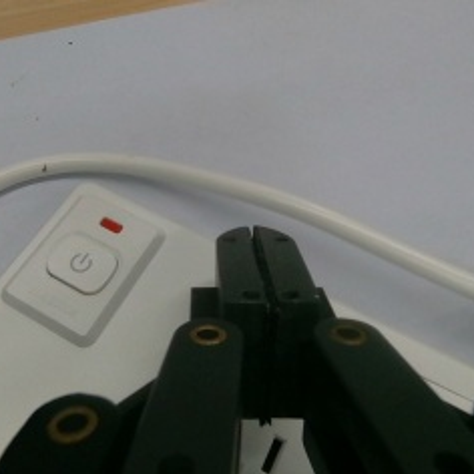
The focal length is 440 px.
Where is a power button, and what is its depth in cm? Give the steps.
Position in the image: (81, 262)
Edge pixels: (55, 248), (109, 279)
Span in pixels = √((109 − 55)² + (279 − 248)²) = 62 px
Real span ≈ 1.8 cm
Depth = focal length × real span / span in pixels = 440 × 1.8 / 62 = 12.8 cm
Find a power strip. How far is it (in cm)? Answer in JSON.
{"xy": [67, 330], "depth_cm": 10.9}
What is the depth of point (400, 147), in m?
0.176
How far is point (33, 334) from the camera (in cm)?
11.0
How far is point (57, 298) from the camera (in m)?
0.113
